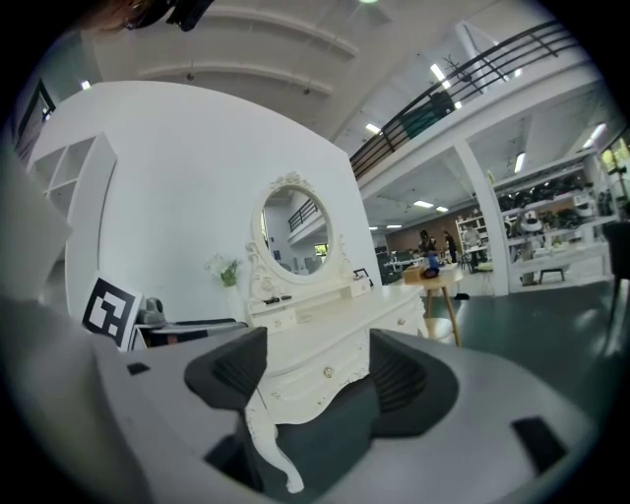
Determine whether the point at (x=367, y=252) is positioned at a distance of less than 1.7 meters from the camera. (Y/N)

Y

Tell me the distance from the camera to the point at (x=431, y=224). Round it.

5.0 meters

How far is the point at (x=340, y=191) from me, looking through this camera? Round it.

1.1 meters

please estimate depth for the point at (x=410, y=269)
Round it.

1.1 meters

